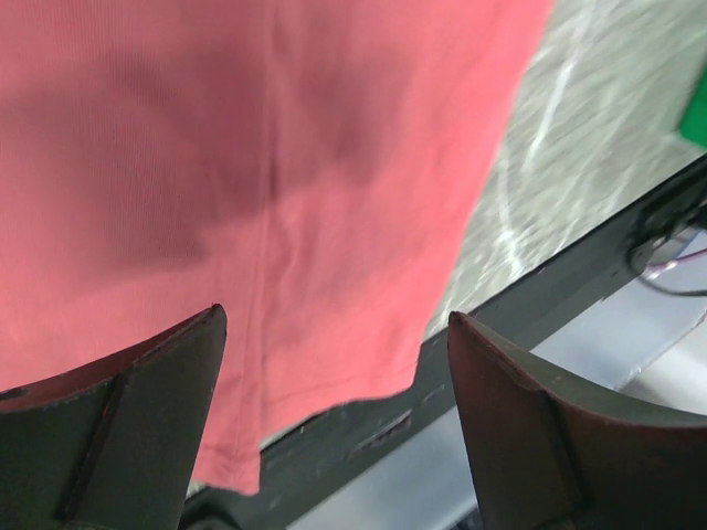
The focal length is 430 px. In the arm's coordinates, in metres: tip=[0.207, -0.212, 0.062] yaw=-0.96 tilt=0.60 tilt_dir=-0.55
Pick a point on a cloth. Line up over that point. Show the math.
Cloth: at (276, 160)
Going straight down, the gripper lands at: (271, 241)
Offset right in the picture ≈ 0.006 m
Offset up in the picture ≈ 0.036 m
Picture right, in the arm's axes = (cos(yaw), sin(yaw)) = (cos(-0.96), sin(-0.96)) = (0.574, -0.819)
Picture up, in the arm's axes = (-sin(yaw), cos(yaw)) = (0.819, 0.574)
Move = offset right × picture right + offset up × picture up = 0.006 × (0.574, -0.819) + 0.036 × (0.819, 0.574) = (0.033, 0.016) m
Target = tip + move = (0.207, -0.212) + (0.033, 0.016) = (0.240, -0.196) m
Length of the move = √(0.033² + 0.016²) = 0.037 m
Lined up before moving (within 0.02 m)? 0.037 ≥ 0.02, so no
